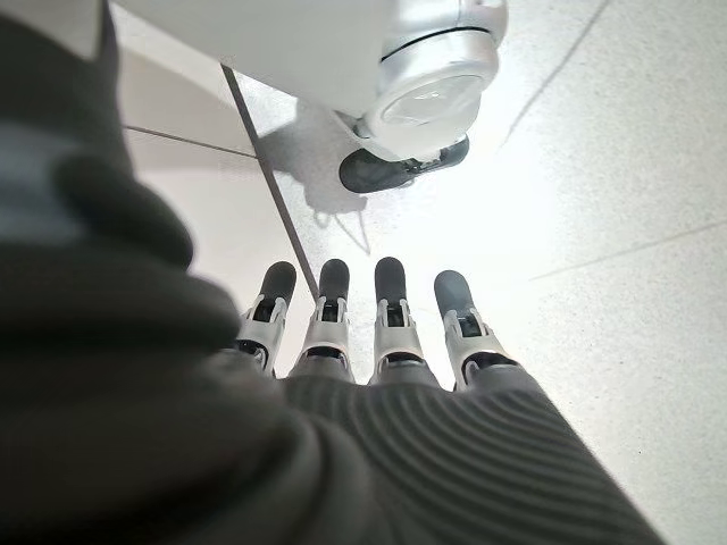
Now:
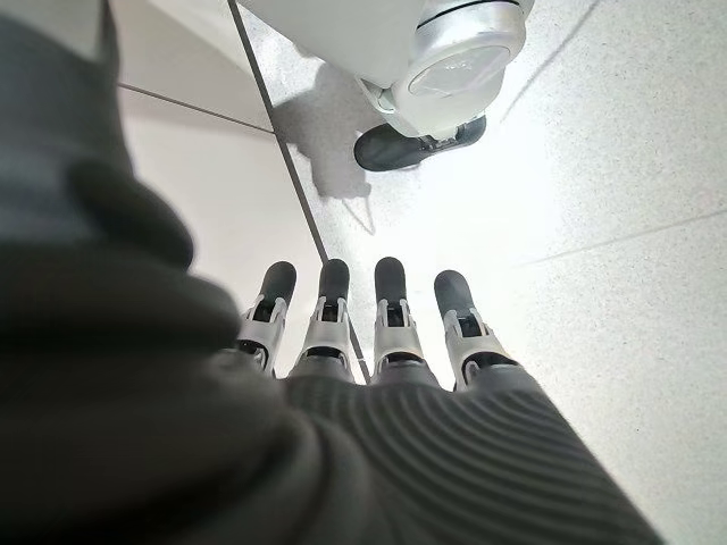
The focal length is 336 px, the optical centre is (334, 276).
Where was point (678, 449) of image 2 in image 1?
[682, 470]
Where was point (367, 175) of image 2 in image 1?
[352, 196]
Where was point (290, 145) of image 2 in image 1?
[275, 170]
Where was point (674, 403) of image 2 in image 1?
[675, 423]
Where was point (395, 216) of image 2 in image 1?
[383, 237]
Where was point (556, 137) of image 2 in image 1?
[539, 157]
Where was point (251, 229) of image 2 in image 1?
[230, 256]
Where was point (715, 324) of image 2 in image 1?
[711, 340]
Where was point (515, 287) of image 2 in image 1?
[506, 307]
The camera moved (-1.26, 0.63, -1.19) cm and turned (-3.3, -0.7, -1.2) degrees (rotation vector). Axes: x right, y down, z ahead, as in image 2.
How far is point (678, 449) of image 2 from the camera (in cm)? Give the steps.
Match in image 1: (682, 470)
Lens distortion: too large to triangulate
Depth by eye ≈ 50.9 cm
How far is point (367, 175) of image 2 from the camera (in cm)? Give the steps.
Match in image 1: (352, 196)
Lens distortion: small
With the camera's turn undone = (352, 196) rotated by (3.3, 0.7, 1.2) degrees = (358, 176)
Shift in x = 358 - 367 = -9 px, too small to triangulate
Depth by eye ≈ 51.7 cm
